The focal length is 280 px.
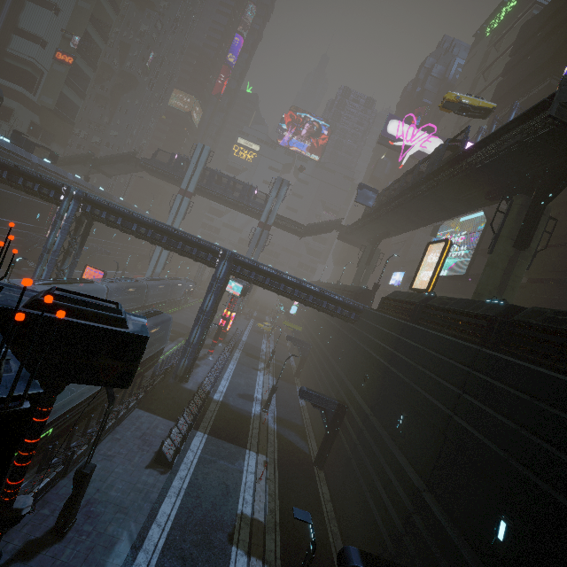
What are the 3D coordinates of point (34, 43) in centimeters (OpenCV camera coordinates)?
(-4154, -3991, 4722)

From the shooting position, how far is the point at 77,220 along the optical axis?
25812 millimetres

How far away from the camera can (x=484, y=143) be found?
17469mm

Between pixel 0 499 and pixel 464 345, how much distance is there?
1467 centimetres

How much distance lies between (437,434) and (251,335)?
138 feet

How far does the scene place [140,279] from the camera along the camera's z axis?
60.8 metres

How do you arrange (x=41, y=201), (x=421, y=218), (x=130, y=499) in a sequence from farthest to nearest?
(x=41, y=201) > (x=421, y=218) > (x=130, y=499)

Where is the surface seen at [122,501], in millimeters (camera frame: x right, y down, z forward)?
(-6939, 9424, 12234)

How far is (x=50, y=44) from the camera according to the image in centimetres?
4881

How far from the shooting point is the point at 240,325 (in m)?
56.1

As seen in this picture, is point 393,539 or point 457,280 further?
point 457,280

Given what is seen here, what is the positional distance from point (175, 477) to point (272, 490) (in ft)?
18.3

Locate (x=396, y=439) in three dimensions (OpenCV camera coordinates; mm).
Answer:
(5575, 7718, 13992)

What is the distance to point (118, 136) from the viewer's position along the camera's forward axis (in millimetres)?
67812

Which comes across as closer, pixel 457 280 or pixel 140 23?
pixel 457 280

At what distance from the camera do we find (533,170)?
667 inches

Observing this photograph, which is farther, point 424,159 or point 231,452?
point 424,159

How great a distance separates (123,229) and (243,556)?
2339 cm

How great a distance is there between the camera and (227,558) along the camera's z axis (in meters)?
11.7

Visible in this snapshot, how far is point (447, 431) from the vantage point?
10922 millimetres

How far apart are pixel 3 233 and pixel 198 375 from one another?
1141 inches

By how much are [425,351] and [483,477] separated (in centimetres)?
582

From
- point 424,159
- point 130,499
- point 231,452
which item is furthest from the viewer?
point 424,159
